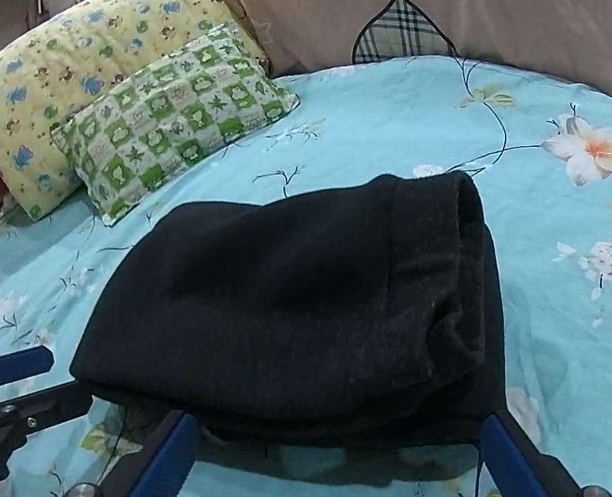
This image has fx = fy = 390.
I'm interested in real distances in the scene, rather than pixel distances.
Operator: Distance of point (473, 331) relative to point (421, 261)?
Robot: Just about 0.035 m.
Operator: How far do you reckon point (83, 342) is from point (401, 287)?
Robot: My estimate is 0.195 m.
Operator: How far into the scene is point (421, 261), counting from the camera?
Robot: It's 0.149 m away.
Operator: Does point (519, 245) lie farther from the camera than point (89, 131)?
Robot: no
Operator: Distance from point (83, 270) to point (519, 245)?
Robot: ~0.419 m
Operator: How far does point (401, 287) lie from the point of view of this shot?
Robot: Roughly 0.151 m from the viewpoint.
